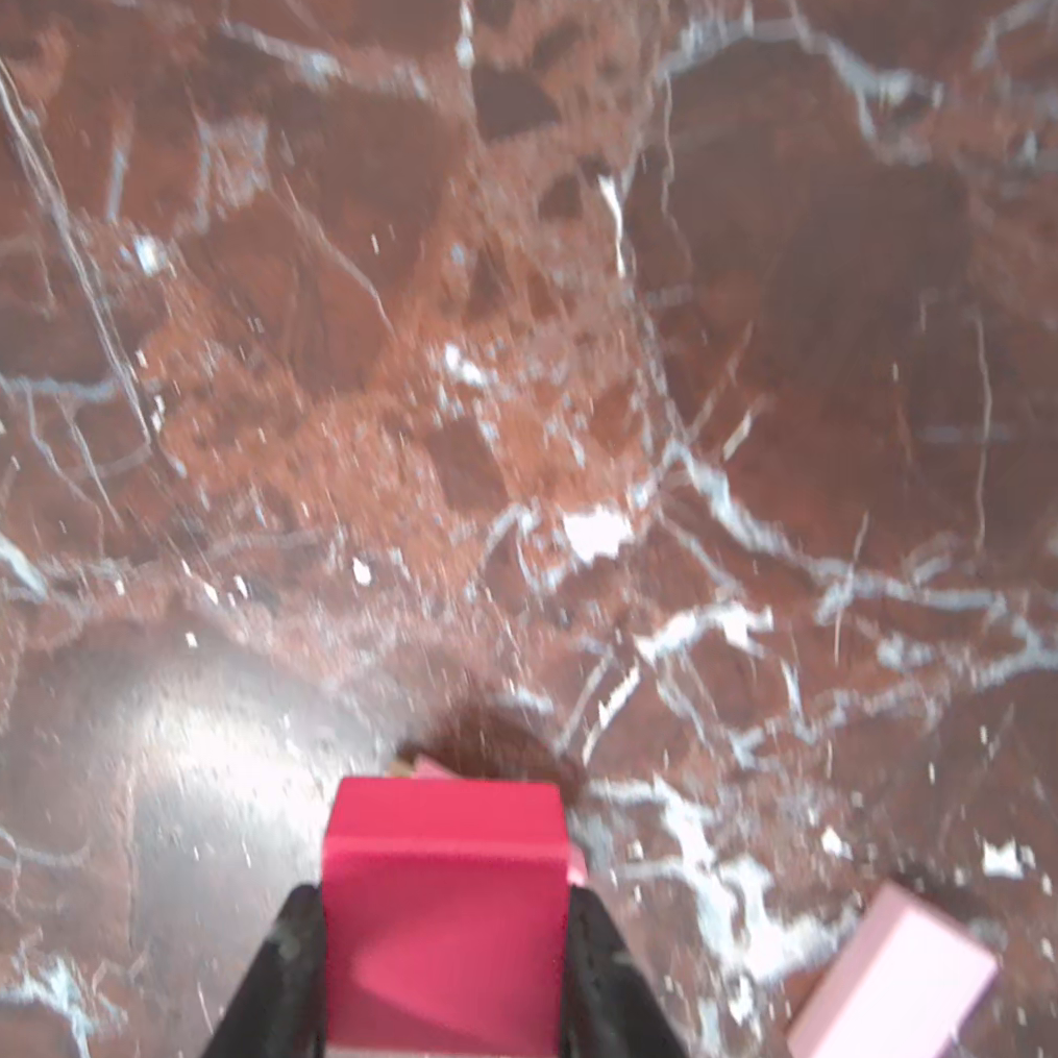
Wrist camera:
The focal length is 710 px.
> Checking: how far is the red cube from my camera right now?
About 85 millimetres.
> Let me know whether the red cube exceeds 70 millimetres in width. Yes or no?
No.
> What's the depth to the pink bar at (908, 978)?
About 211 millimetres.
